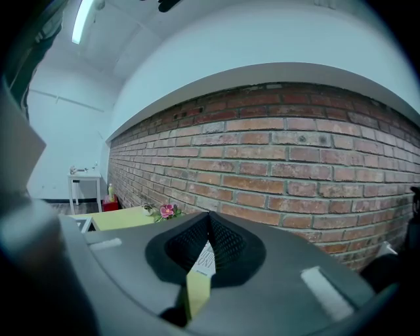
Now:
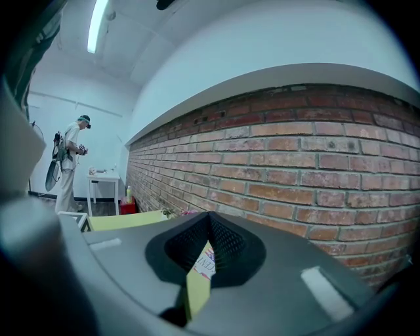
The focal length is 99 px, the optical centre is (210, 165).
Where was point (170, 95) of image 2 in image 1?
[151, 90]
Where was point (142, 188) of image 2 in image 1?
[124, 185]
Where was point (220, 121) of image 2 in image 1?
[198, 116]
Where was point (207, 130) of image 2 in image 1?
[185, 125]
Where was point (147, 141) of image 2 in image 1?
[128, 137]
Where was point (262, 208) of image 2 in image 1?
[236, 198]
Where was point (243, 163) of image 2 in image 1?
[218, 156]
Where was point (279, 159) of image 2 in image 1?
[251, 152]
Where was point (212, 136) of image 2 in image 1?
[191, 131]
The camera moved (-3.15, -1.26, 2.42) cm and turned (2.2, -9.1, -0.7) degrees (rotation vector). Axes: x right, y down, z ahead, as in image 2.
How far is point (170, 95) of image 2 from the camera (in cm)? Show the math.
In image 1: (151, 90)
Lens distortion: too large to triangulate
Depth by eye ≈ 58.1 cm
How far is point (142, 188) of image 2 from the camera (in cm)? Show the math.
In image 1: (124, 185)
Lens distortion: too large to triangulate
Depth by eye ≈ 103.8 cm
